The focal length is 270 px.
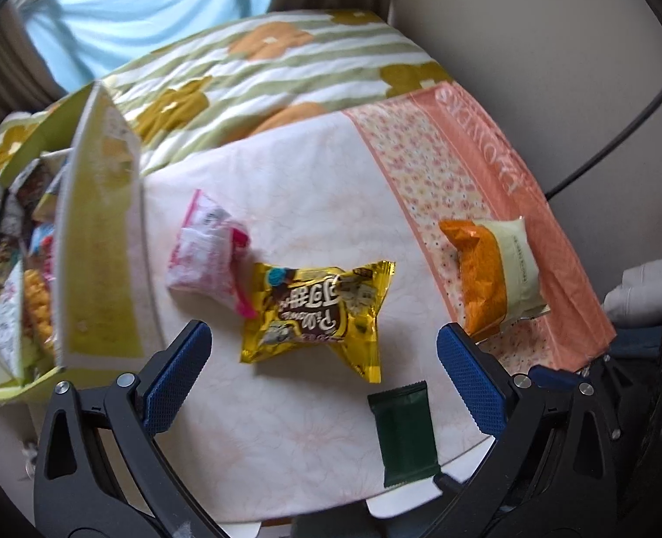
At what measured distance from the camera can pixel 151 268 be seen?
0.229m

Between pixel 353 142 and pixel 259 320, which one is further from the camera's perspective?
pixel 353 142

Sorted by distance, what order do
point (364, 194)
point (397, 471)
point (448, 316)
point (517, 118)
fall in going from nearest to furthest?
point (397, 471) → point (448, 316) → point (364, 194) → point (517, 118)

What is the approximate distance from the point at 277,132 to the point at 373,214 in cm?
16.5

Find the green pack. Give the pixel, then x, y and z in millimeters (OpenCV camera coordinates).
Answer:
(406,434), at (65, 144, 193)

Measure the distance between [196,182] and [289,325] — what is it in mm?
203

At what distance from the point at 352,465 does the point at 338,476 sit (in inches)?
0.64

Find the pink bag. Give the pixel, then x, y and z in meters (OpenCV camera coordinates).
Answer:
(208, 253), at (-0.097, -0.011, 0.197)

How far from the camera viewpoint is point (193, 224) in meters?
0.222

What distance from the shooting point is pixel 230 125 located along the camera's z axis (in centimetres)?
49.8

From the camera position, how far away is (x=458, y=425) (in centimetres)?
19.7

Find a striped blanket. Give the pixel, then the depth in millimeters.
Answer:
[291,63], 608 millimeters

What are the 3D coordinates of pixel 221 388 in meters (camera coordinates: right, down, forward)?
(-0.092, 0.103, 0.199)

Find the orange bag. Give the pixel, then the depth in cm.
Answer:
[493, 273], 19.8 cm

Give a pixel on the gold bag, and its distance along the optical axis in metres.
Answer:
(319, 316), 0.177 metres

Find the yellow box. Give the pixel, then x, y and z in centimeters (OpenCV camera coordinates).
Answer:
(103, 251), at (-18.1, -1.0, 15.7)

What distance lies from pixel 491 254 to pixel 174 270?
0.916 feet

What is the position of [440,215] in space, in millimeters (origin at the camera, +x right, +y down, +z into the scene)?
(117, -55, 266)

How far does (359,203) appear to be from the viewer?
0.867ft

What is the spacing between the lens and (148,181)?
10.71 inches

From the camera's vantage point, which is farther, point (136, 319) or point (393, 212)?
point (393, 212)

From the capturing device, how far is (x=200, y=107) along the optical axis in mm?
544

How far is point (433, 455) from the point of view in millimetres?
186
